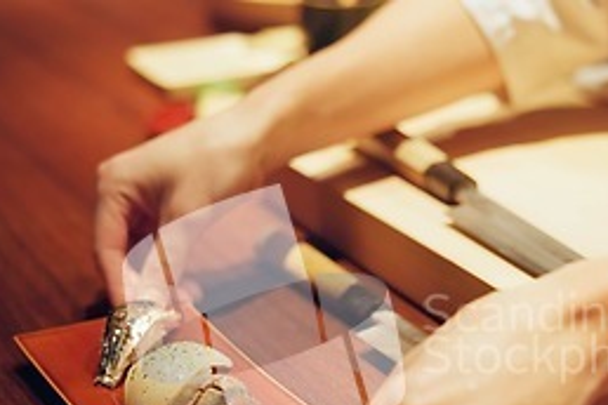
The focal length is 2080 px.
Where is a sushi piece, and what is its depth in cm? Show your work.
Position in the image: (168, 375)
Opposite edges: (123, 399), (217, 352)
Size in the image = √((217 − 123)² + (399 − 352)²) = 105 px
Real size ≈ 6.2 cm
Depth = focal length × real size / size in the image = 2080 × 6.2 / 105 = 122.8 cm
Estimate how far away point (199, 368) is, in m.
1.23
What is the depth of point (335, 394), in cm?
125.5
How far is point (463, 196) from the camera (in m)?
1.42
